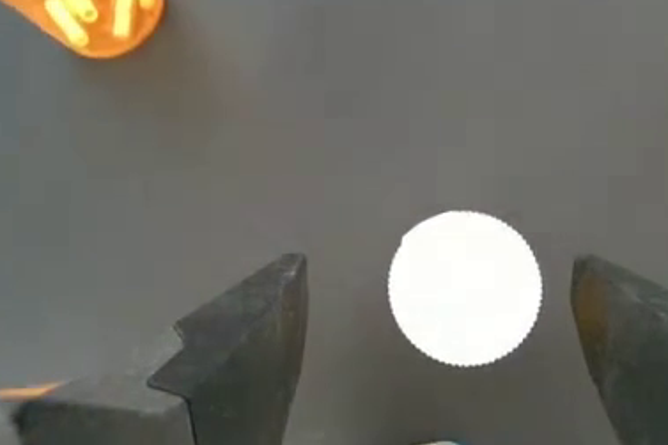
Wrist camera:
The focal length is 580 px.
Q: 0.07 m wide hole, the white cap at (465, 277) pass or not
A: Yes.
